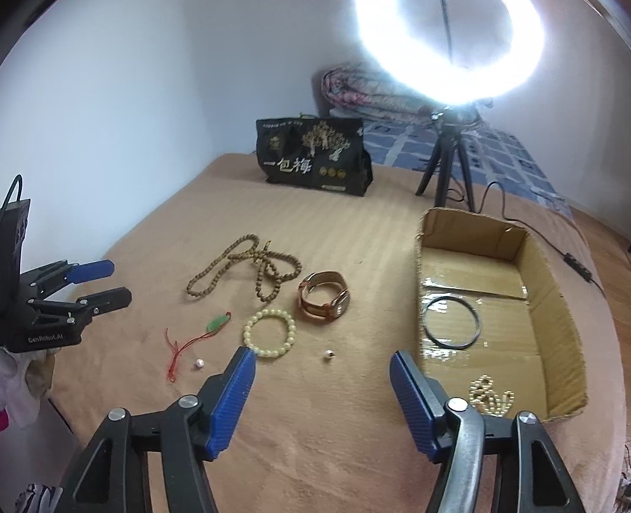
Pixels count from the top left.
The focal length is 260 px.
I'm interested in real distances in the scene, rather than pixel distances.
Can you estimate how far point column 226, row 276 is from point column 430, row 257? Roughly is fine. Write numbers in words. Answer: Two hundred seventy-nine millimetres.
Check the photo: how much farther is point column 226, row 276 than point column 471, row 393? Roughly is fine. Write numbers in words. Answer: One hundred sixty-eight millimetres.
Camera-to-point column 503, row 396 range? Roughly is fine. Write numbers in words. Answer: One hundred seventy-one millimetres.
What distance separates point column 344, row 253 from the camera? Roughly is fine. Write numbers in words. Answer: Three hundred fifty-seven millimetres.
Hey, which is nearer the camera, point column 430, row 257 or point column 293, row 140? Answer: Point column 430, row 257.
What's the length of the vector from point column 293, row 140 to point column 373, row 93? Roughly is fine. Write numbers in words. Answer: Seven hundred fifty-five millimetres.
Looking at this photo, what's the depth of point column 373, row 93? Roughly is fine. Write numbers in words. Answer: Nine hundred sixty-six millimetres.
